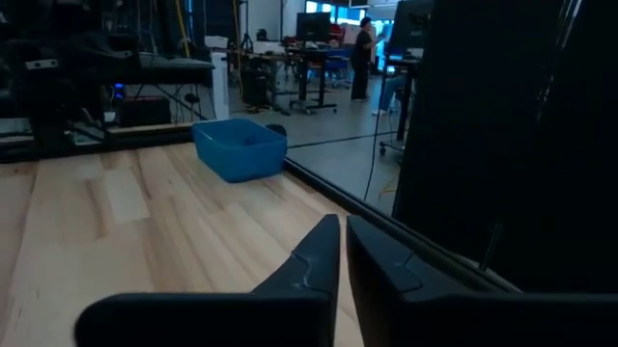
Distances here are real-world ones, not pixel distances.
Work out how far point column 491, row 94 is from point column 289, row 239. Roughly 85.6 centimetres.
Work out how far point column 68, row 99 is from point column 334, row 63. Roughly 471.3 centimetres.
Work out how far point column 510, row 64 is from point column 355, row 92. Roughly 414.3 centimetres.
What depth does the camera see point column 355, row 92 at? Roughly 488.7 centimetres.
How far into the scene is point column 510, row 64, counting from the camera? Roughly 86.7 centimetres.
Depth of point column 491, row 94 from the viewer? Roughly 94.0 centimetres.
Say whether point column 289, row 239 is located less than 23 centimetres from the camera that shot this. Answer yes or no. No.
